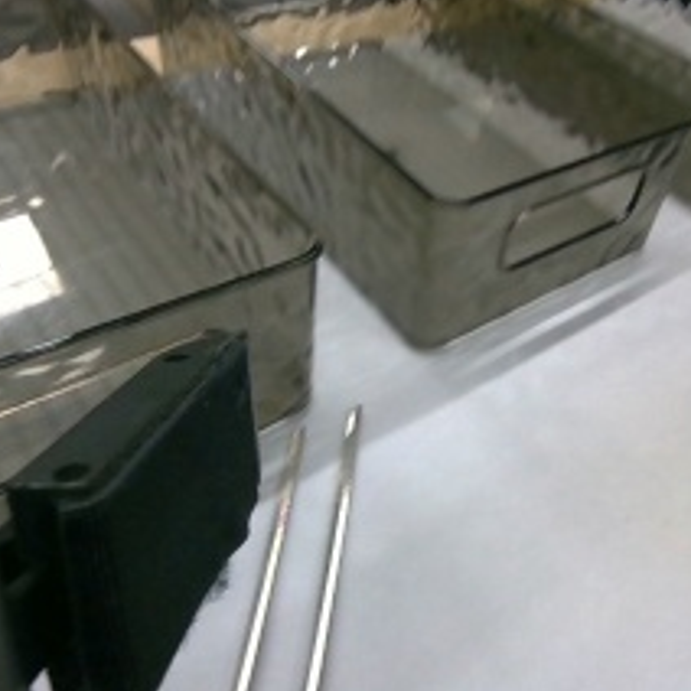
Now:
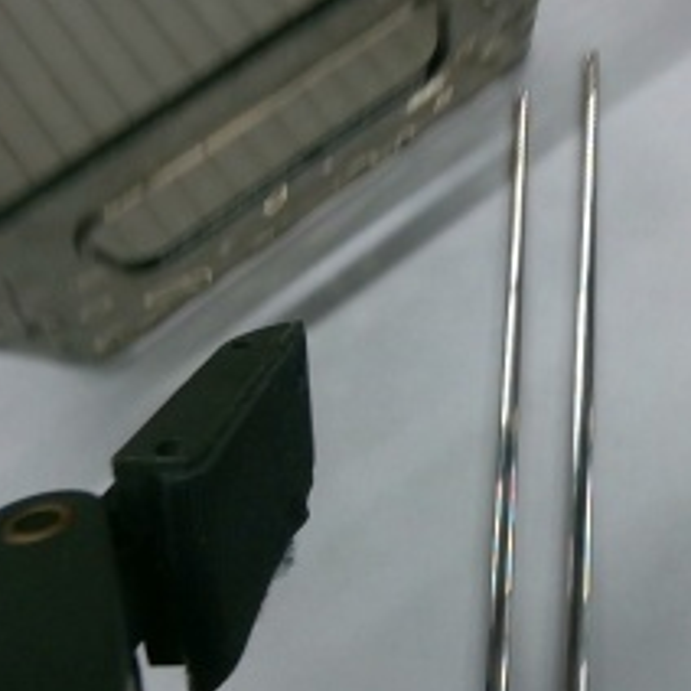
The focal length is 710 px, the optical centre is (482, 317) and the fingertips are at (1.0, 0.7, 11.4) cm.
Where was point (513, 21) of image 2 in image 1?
[291, 367]
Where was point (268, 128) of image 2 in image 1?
[69, 403]
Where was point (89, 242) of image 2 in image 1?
out of view
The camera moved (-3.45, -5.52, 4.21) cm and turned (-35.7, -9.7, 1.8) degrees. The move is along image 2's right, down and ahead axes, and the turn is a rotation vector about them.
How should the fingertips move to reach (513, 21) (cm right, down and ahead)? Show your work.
Same point in image 1: (291, 367)
Lens distortion: small
With the camera's turn undone = (291, 367) rotated by (35.7, 9.7, -1.8) degrees = (393, -110)
Disparity in y = -110 − 21 = -131 px
Pixels from centre = -110 − 317 = -427 px
Depth = (focal length × move down − pixels from centre × move ahead) / disparity = (710 × (-5.52) − (-427) × 4.21) / (-131) = (-3919.2 − (-1797.67)) / (-131) = -2121.53 / (-131) = 16.2 cm
Right of the camera = (x − centre x) × depth / focal length = (513 − 482) × 16.2 / 710 = 0.7 cm
Down from the camera = (y − centre y) × depth / focal length = (21 − 317) × 16.2 / 710 = -6.8 cm
From the fingertips = (right, down, depth) − fingertips = (0.7, -6.8, 16.2) − (1.0, 0.7, 11.4) = (-0.3, -7.5, 4.8) cm
Between the fingers? no
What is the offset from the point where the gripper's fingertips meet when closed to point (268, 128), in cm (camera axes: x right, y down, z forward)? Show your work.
Same point in image 1: (69, 403)
Lens distortion: small
With the camera's turn undone = (69, 403) rotated by (35.7, 9.7, -1.8) degrees = (177, -49)
Disparity in y = -49 − 128 = -177 px
Pixels from centre = -49 − 317 = -366 px
Depth = (focal length × move down − pixels from centre × move ahead) / disparity = (710 × (-5.52) − (-366) × 4.21) / (-177) = (-3919.2 − (-1540.86)) / (-177) = -2378.34 / (-177) = 13.4 cm
Right of the camera = (x − centre x) × depth / focal length = (268 − 482) × 13.4 / 710 = -4.0 cm
Down from the camera = (y − centre y) × depth / focal length = (128 − 317) × 13.4 / 710 = -3.6 cm
From the fingertips = (right, down, depth) − fingertips = (-4.0, -3.6, 13.4) − (1.0, 0.7, 11.4) = (-5.0, -4.3, 2.0) cm
Between the fingers? no
